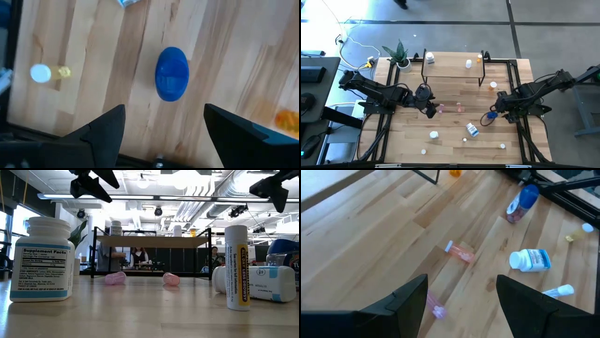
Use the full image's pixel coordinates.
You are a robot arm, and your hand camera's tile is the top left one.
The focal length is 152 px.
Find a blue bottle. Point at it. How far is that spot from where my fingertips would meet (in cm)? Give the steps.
Where the fingertips would meet: at (167, 110), depth ≈ 10.9 cm
Blue bottle: at (172, 73), depth ≈ 17.6 cm
Forward = object depth - fingertip depth = 17.6 - 10.9 = 6.7 cm
Right of the fingertips ≈ 1.2 cm
Down from the fingertips ≈ -3.1 cm
Total distance = √(forward² + right² + down²) = √(6.7² + 1.2² + (-3.1)²) = 7.5 cm
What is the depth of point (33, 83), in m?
0.289
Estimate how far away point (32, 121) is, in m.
0.299
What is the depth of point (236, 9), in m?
0.247
